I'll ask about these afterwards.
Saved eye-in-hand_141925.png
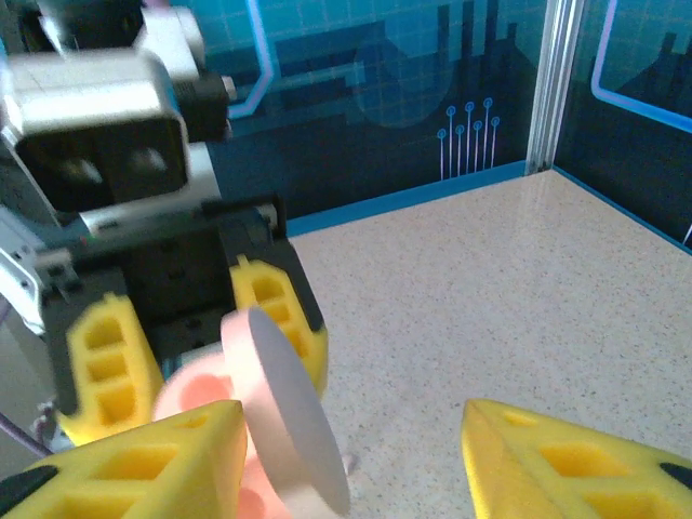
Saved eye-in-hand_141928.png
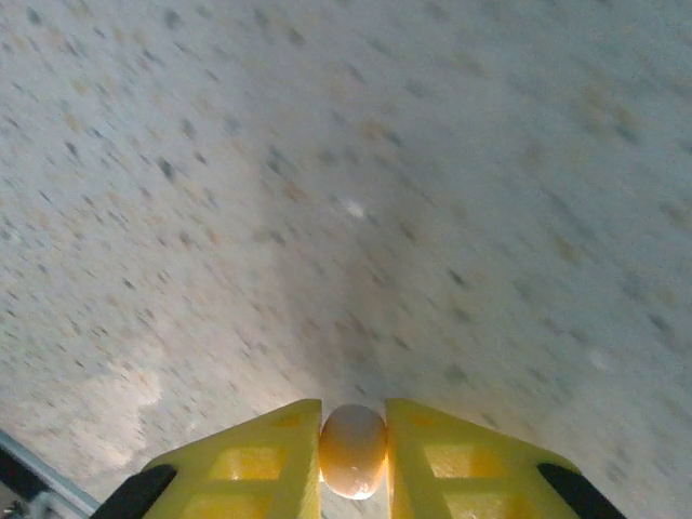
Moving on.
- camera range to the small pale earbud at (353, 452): 8.6 cm
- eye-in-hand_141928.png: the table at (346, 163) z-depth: 7.3 cm
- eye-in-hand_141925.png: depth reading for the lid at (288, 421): 9.6 cm
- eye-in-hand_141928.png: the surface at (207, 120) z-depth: 8.0 cm
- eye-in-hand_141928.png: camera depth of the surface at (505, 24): 5.5 cm
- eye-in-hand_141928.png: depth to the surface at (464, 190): 6.8 cm
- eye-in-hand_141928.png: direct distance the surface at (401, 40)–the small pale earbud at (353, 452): 7.5 cm
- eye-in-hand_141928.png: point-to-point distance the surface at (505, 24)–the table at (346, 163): 3.1 cm
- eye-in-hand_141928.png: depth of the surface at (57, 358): 14.9 cm
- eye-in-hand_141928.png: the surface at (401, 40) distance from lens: 6.1 cm
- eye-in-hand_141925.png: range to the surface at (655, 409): 41.8 cm
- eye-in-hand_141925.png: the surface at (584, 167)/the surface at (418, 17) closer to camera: The surface at (418, 17)
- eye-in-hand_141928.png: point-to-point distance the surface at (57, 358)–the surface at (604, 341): 16.7 cm
